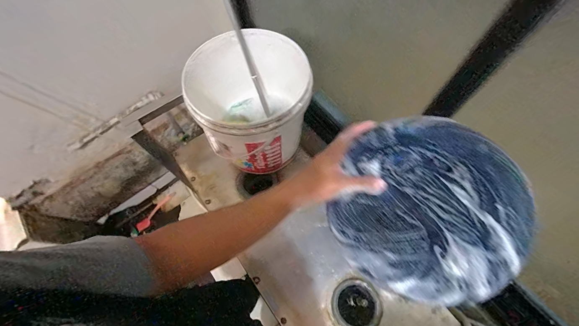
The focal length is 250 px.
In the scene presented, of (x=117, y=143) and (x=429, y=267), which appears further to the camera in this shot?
(x=117, y=143)

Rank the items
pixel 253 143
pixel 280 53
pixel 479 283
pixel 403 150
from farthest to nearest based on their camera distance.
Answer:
pixel 280 53 → pixel 253 143 → pixel 403 150 → pixel 479 283

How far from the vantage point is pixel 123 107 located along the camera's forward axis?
3.202 feet

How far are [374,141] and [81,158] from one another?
46.67 inches

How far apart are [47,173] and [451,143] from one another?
135.6cm

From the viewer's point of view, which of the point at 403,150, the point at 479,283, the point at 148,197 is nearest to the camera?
the point at 479,283

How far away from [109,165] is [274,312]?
0.99 m

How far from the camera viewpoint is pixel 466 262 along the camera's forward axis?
0.957 ft

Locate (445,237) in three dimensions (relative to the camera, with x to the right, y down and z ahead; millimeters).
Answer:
(195, 93, 308)

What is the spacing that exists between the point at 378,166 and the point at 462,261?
0.15 m

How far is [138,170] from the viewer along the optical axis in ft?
4.12

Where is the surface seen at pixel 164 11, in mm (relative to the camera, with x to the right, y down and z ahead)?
(-369, -447, 727)

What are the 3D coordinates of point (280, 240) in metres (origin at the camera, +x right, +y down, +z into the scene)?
(-0.027, 0.239, 0.761)

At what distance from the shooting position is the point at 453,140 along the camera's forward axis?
1.145 ft

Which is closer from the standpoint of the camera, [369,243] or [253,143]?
[369,243]

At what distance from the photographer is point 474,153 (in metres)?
0.34

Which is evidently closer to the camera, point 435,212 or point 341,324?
point 435,212

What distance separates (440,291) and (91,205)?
4.879ft

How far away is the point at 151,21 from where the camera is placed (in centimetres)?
72.9

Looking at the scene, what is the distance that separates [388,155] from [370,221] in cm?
10.2

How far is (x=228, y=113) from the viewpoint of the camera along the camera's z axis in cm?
83.1

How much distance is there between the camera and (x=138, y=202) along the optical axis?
1.41 metres

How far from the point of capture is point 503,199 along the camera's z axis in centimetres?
30.6
